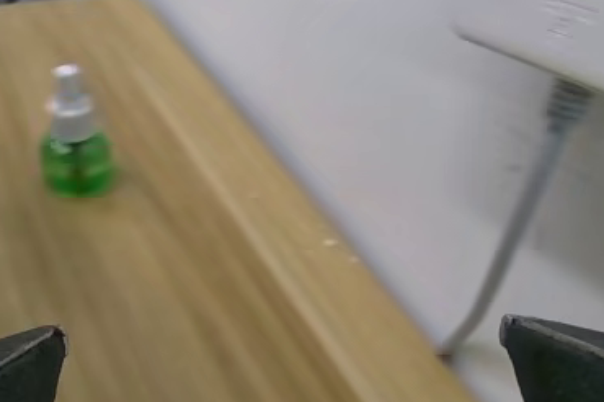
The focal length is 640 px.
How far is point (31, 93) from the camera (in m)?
0.470
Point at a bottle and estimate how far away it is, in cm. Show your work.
Position in the image: (75, 149)
Edges: (62, 66), (82, 194)
Span in the image = √((82 − 62)² + (194 − 66)²) = 130 px
Physical span ≈ 7.6 cm
Distance from the camera = focal length × physical span ÷ span in the image = 640 × 7.6 ÷ 130 = 37.4 cm
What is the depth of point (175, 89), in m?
0.494
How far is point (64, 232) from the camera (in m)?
0.368
